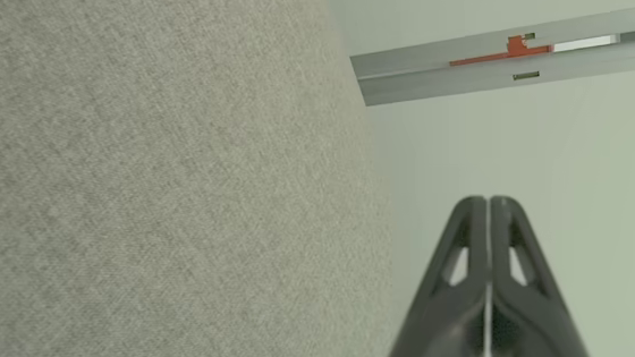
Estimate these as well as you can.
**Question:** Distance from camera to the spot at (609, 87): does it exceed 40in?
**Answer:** nope

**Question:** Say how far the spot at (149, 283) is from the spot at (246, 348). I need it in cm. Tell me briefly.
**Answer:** A string stretched from the spot at (149, 283) to the spot at (246, 348) would measure 6.3cm.

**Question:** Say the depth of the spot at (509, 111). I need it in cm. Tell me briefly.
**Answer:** The spot at (509, 111) is at a depth of 73.8cm.

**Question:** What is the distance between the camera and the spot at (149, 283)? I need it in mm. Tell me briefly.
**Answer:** The camera is separated from the spot at (149, 283) by 218mm.

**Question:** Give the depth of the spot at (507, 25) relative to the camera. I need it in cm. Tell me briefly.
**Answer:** In camera coordinates, the spot at (507, 25) has a depth of 67.7cm.

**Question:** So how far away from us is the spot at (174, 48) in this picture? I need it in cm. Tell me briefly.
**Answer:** The camera sees the spot at (174, 48) at a depth of 24.6cm.

